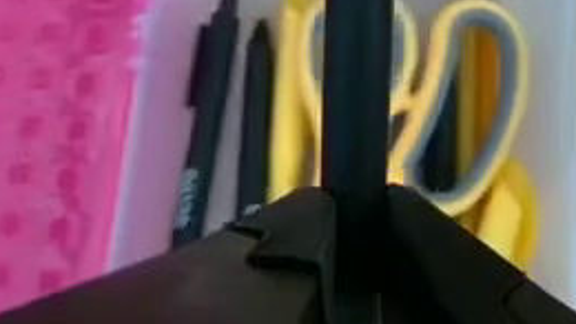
Q: What depth would a depth sensor at the camera report for the point at 368,160? Use m. Just the number.
A: 0.099
Q: For the point at 38,54 and the point at 240,294, whose distance to the camera is larger?
A: point at 38,54
Q: distance camera the point at 29,251
Use m. Just the number.
A: 0.242
